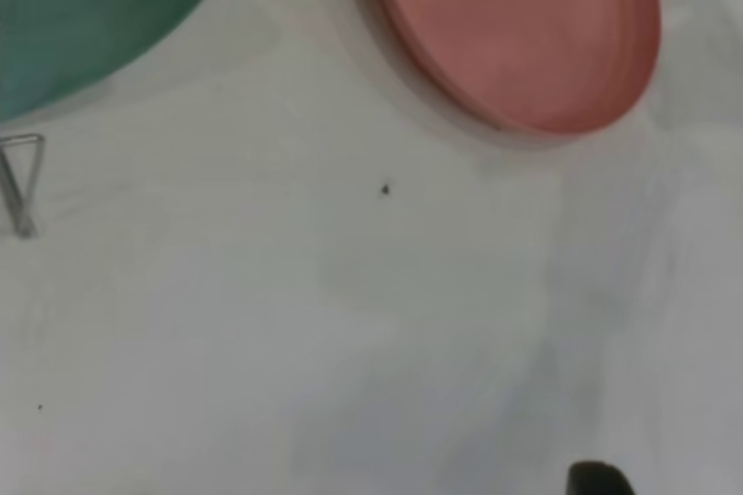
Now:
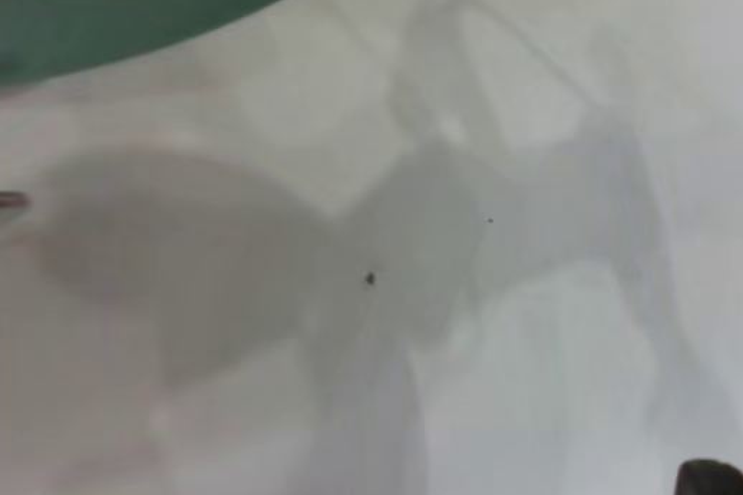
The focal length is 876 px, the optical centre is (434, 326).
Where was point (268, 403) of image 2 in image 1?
[305, 296]
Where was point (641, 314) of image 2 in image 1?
[671, 190]
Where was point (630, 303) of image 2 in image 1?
[656, 182]
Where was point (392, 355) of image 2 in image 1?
[408, 251]
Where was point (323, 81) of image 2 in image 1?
[312, 49]
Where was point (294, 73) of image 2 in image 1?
[287, 49]
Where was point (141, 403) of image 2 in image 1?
[204, 302]
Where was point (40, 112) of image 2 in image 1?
[99, 115]
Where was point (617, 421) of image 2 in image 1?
[654, 285]
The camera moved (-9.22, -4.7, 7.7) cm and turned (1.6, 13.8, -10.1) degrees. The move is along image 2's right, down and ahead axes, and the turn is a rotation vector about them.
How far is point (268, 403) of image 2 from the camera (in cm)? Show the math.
In image 1: (305, 296)
Lens distortion: small
Without the rotation = (305, 296) rotated by (-1.6, -13.8, 10.1) degrees = (84, 276)
Parallax in x = 84 - 268 = -184 px
Pixels from centre = 84 - 434 = -350 px
Depth = (focal length × move right - pixels from centre × move ahead) / parallax = (876 × (-9.22) - (-350) × 7.7) / (-184) = (-8076.72 - (-2695)) / (-184) = -5381.72 / (-184) = 29.2 cm
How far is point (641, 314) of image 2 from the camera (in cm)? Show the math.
In image 1: (671, 190)
Lens distortion: small
Without the rotation = (671, 190) rotated by (-1.6, -13.8, 10.1) degrees = (472, 243)
Parallax in x = 472 - 641 = -169 px
Pixels from centre = 472 - 434 = 38 px
Depth = (focal length × move right - pixels from centre × move ahead) / parallax = (876 × (-9.22) - 38 × 7.7) / (-169) = (-8076.72 - 292.6) / (-169) = -8369.32 / (-169) = 49.5 cm
